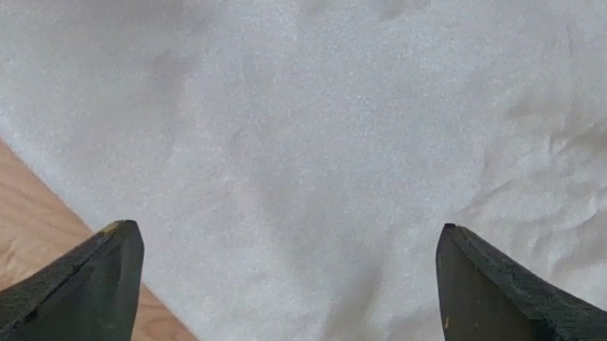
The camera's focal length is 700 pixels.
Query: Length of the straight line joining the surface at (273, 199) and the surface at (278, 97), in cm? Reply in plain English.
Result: approx 4.0 cm
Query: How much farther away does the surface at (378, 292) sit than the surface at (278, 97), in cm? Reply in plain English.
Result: The surface at (378, 292) is 4.1 cm farther back.
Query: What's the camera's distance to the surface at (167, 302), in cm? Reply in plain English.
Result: Looks like 27.8 cm.
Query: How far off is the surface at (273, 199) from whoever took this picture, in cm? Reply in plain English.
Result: About 27.1 cm from the camera.
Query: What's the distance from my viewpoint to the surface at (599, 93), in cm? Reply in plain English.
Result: About 28.4 cm.
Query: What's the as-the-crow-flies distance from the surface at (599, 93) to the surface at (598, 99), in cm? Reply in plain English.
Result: 0.3 cm or so.
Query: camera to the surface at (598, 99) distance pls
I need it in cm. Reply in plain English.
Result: Roughly 28.5 cm.
